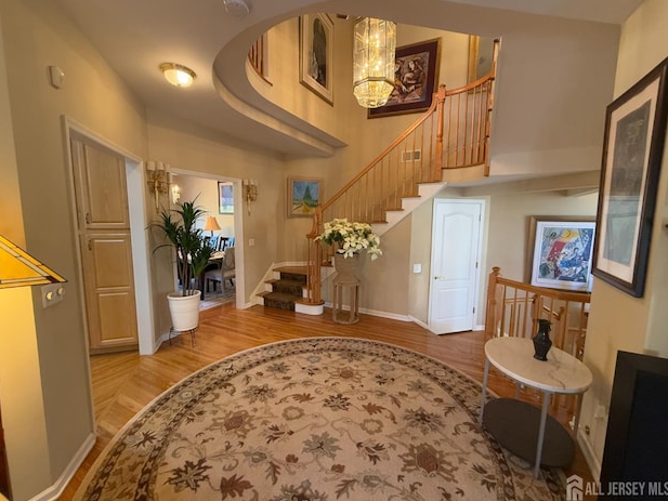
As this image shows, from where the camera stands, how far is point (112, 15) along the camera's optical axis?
178 cm

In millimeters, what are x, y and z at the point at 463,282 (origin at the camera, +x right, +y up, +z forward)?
(2155, -536, 4591)

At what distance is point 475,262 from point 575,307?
168 centimetres

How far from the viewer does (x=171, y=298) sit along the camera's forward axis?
10.8 ft

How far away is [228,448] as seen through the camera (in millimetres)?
1950

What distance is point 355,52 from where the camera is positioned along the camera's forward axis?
10.7 feet

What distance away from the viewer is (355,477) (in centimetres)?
174

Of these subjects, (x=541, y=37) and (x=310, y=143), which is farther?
(x=310, y=143)

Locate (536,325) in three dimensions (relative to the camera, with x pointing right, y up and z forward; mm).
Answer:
(2039, -750, 2790)

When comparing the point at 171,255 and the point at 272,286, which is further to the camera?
the point at 272,286

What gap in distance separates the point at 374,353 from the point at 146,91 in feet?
12.5

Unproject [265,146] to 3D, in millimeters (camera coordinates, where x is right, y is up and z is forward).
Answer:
(-1245, 1906, 5074)

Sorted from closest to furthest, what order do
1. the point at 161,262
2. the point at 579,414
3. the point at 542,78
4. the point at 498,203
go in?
the point at 579,414, the point at 542,78, the point at 161,262, the point at 498,203

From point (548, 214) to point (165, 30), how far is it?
215 inches

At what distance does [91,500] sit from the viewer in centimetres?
160

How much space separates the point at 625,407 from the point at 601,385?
0.64 m

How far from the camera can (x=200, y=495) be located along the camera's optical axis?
163cm

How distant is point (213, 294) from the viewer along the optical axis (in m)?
5.93

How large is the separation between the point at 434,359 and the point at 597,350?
1.61m

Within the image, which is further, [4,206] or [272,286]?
[272,286]

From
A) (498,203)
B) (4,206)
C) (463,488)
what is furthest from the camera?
(498,203)

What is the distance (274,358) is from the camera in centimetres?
319

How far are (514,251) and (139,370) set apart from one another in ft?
18.3
